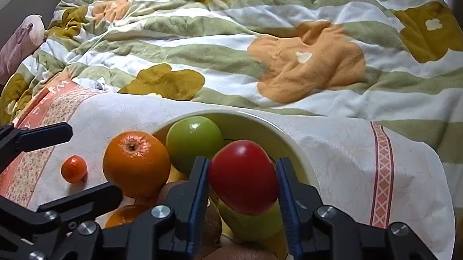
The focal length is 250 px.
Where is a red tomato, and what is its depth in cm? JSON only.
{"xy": [242, 175], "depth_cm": 10.5}
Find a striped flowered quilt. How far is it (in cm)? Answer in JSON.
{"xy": [325, 30], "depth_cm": 57.9}
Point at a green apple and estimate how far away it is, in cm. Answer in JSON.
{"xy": [192, 136], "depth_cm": 20.6}
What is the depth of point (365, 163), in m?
0.200
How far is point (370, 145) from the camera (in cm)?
21.7
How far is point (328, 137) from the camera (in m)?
0.235
